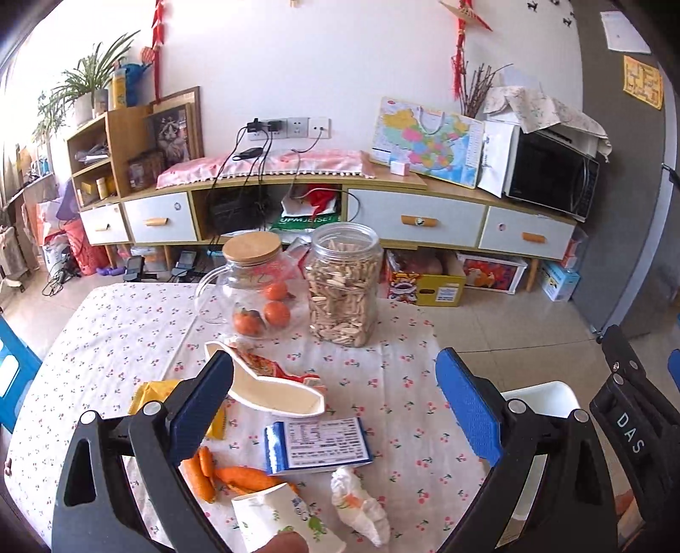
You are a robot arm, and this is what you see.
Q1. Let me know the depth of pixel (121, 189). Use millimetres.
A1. approx. 782 millimetres

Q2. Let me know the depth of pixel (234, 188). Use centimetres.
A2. approx. 85.7 centimetres

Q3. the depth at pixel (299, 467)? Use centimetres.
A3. approx. 20.2 centimetres

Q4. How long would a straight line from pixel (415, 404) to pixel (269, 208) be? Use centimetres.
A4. approx. 89.0 centimetres

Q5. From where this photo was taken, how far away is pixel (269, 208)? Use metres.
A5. approx. 0.978 metres

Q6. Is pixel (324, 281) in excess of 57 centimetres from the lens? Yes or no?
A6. no

